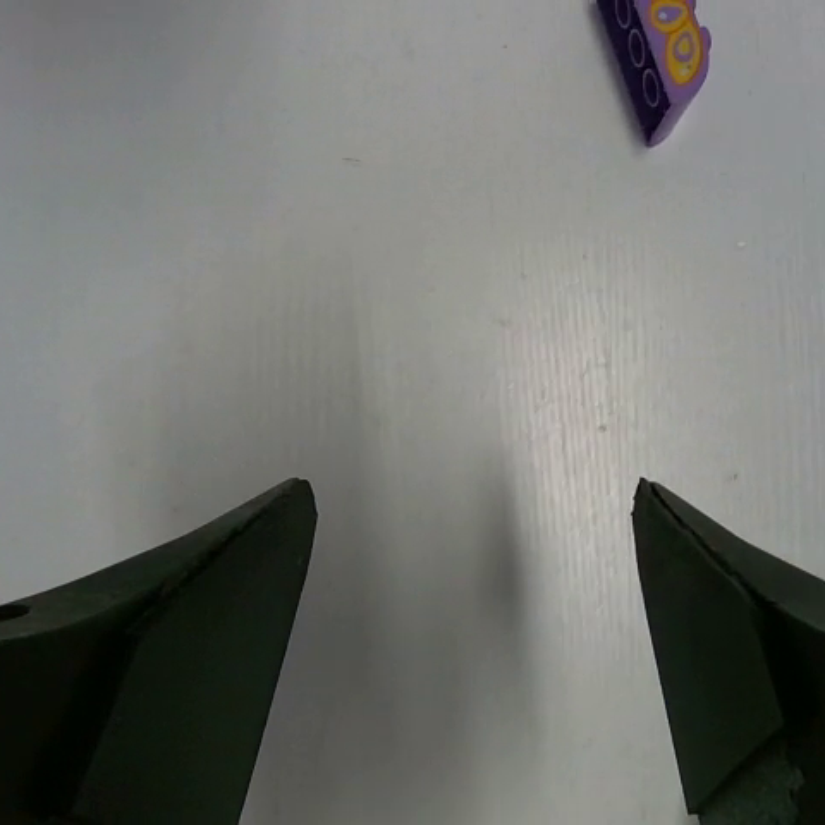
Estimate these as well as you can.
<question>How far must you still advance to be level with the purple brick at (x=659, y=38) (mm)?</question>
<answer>168 mm</answer>
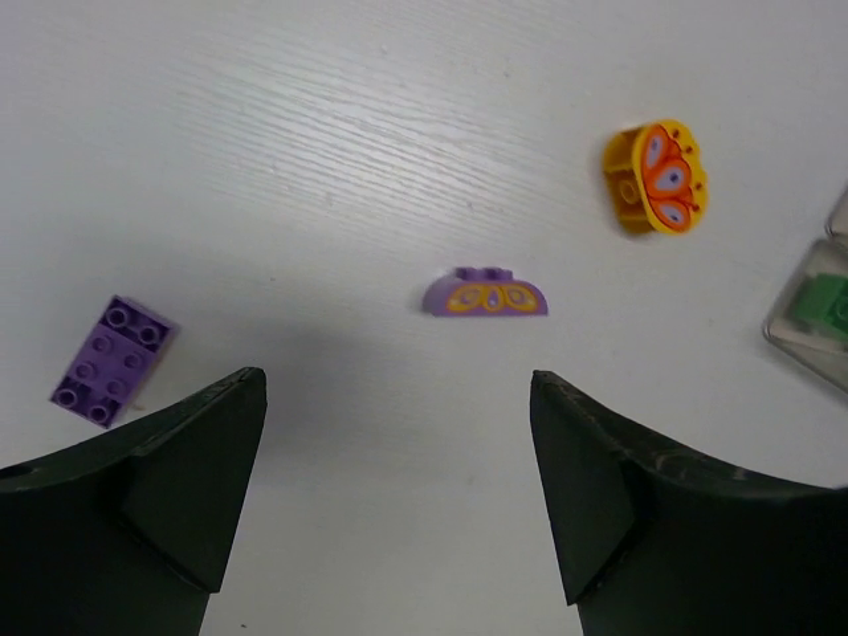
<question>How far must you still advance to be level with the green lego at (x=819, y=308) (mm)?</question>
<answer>136 mm</answer>
